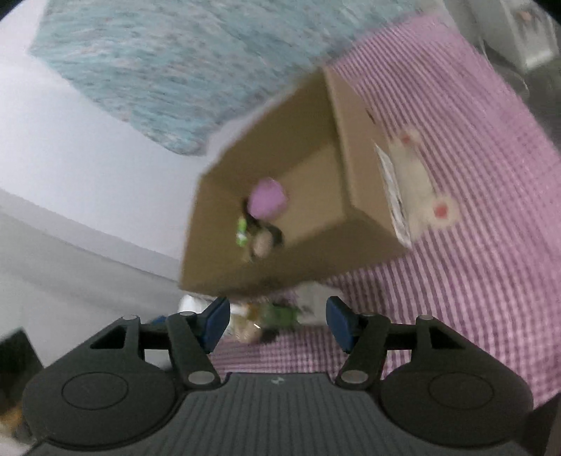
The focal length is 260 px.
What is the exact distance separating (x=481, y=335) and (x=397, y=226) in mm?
121

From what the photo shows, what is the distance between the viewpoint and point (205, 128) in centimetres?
108.4

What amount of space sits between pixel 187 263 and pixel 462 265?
1.167 ft

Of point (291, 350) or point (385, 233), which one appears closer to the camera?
point (385, 233)

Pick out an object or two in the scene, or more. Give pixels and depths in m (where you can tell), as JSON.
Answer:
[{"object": "box", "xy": [350, 196]}, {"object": "lid", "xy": [268, 198], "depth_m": 0.421}]

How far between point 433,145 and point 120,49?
1060 mm

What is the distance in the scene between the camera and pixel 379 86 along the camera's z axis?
32.9cm

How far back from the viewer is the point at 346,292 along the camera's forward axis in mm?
270

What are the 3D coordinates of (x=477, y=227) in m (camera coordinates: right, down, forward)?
(0.175, -0.009, 0.183)

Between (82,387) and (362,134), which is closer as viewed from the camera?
(82,387)

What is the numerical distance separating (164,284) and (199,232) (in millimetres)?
945

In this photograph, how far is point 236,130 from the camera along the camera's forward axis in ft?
3.651

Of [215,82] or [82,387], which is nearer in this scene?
[82,387]

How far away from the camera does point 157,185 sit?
39.59 inches

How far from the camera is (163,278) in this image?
121.1 cm

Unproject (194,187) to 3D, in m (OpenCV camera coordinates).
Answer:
(-0.381, -0.228, 1.131)

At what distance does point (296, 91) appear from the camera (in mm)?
288

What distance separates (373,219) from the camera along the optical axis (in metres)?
0.174
